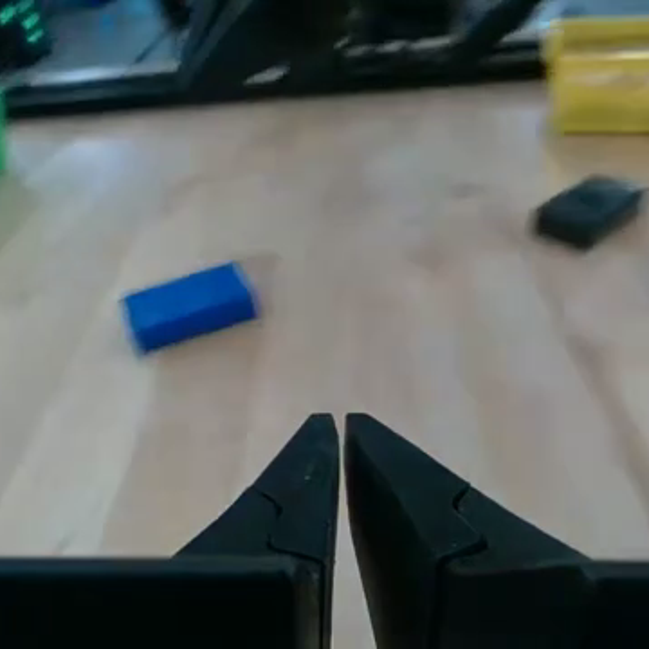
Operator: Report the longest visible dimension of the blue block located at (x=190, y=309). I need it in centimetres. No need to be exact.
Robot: Approx. 6 cm.
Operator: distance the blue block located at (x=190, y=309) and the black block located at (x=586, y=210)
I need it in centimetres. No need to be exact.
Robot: Approx. 22 cm.
